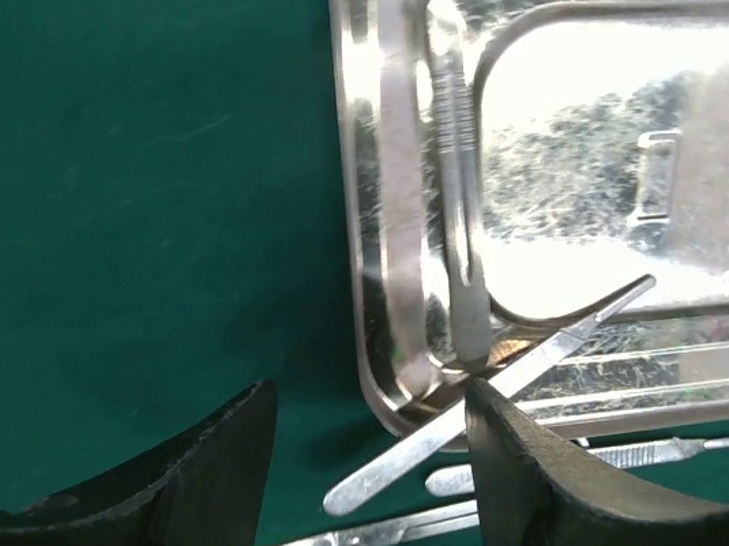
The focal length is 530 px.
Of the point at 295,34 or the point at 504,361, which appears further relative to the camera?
the point at 504,361

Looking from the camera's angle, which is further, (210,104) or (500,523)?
(210,104)

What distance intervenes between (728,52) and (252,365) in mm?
168

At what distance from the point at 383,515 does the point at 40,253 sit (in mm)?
136

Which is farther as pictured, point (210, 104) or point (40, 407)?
point (40, 407)

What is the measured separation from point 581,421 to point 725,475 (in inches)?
2.72

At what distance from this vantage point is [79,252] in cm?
15.3

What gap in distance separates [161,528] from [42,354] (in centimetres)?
10.9

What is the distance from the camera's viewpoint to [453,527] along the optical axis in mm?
187

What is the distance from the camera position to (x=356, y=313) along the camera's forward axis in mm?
160

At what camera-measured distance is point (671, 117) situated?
0.15 meters

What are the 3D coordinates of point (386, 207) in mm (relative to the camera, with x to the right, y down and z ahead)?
(6, -19, 153)

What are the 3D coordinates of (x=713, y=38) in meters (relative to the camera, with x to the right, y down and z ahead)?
(0.099, -0.067, 0.146)

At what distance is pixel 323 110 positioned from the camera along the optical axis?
5.76 inches

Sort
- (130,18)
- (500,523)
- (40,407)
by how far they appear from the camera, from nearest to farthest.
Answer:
(500,523), (130,18), (40,407)

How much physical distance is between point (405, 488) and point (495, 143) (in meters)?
0.12

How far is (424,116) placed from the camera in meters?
0.15

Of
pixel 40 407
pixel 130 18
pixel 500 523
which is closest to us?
pixel 500 523

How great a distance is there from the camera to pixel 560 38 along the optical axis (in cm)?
14.4

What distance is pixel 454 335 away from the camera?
166 millimetres

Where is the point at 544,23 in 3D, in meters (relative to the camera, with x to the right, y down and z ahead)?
(0.049, -0.067, 0.143)

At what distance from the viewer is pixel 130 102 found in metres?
0.14

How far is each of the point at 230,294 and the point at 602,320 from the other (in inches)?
4.64
